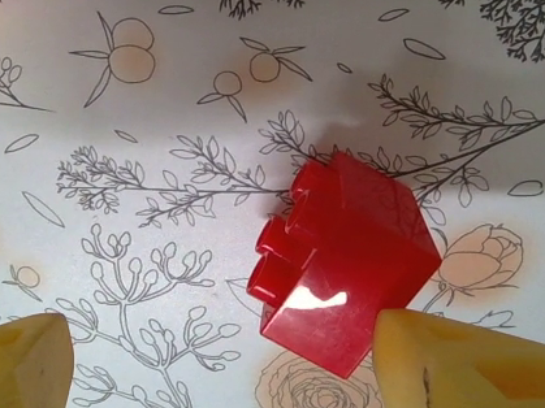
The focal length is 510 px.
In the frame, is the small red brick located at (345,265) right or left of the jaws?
Right.
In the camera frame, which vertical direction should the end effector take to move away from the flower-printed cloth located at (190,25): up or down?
Down.
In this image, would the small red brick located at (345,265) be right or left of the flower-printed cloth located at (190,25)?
Right.
